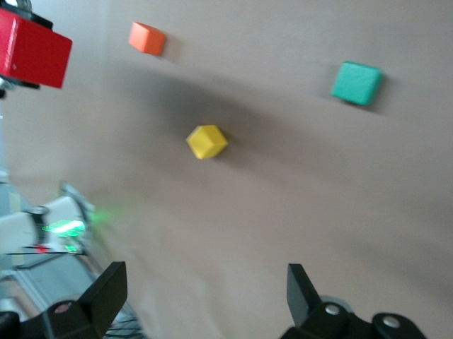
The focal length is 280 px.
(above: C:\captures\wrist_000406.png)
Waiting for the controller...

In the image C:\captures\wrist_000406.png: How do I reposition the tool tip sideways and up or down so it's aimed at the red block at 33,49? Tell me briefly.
Go 17.2 centimeters to the left and 16.3 centimeters up.
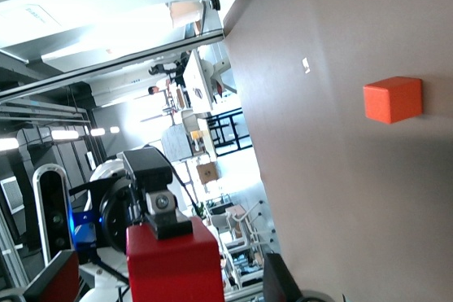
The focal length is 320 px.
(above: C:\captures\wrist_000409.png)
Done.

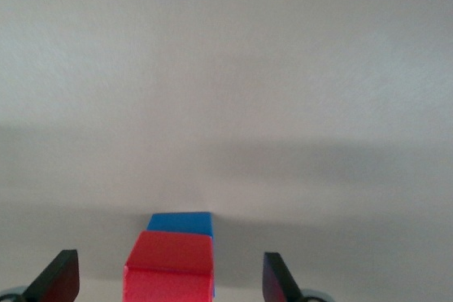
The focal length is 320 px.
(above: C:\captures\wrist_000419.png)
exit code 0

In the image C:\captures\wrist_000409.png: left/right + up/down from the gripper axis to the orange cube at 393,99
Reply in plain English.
Needs 27.2 centimeters to the right and 9.1 centimeters up to point at the orange cube at 393,99.
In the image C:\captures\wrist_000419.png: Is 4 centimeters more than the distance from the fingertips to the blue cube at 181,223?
No.
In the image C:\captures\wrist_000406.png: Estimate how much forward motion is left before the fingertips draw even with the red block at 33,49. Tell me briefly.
Roughly 11.2 centimeters ahead of the tips.
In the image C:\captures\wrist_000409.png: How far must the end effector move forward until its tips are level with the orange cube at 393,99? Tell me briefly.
25.1 centimeters along the approach axis.
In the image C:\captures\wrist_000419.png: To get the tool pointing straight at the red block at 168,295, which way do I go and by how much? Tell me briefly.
0.4 centimeters to the left and 2.6 centimeters down.
